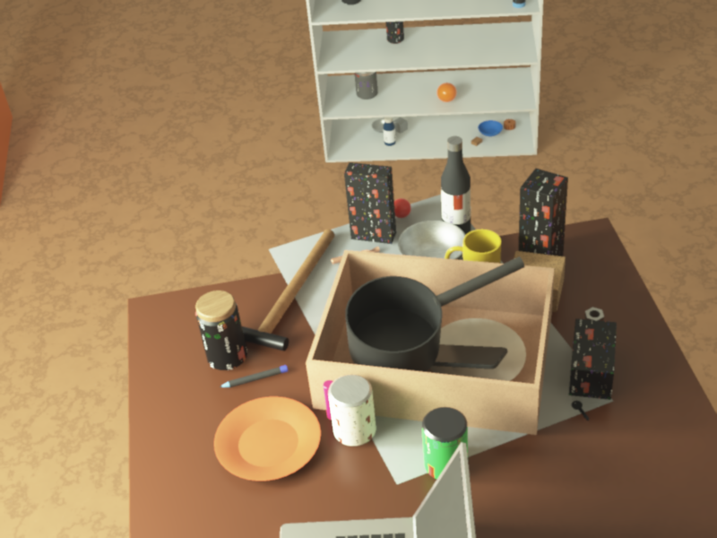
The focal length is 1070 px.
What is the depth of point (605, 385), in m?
1.878
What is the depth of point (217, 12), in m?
5.033
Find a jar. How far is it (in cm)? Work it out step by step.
Pixel: (220, 330)
Edge pixels: (211, 291), (231, 369)
Span in the image = √((231 - 211)² + (369 - 291)²) = 81 px
Actual span ≈ 15.4 cm
Depth = focal length · actual span / span in the image = 1070 · 15.4 / 81 = 203.4 cm
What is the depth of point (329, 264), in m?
2.229
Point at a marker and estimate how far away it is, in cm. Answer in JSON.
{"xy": [255, 377], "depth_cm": 199.4}
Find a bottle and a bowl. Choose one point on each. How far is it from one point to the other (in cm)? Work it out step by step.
Bottle: pixel (456, 187), depth ≈ 216.9 cm
Bowl: pixel (431, 239), depth ≈ 224.5 cm
Difference in the image plane ≈ 11.3 cm
Depth difference = 224.5 - 216.9 = 7.6 cm
Total distance = √(difference in the image plane² + depth difference²) = √(11.3² + 7.6²) = 13.6 cm
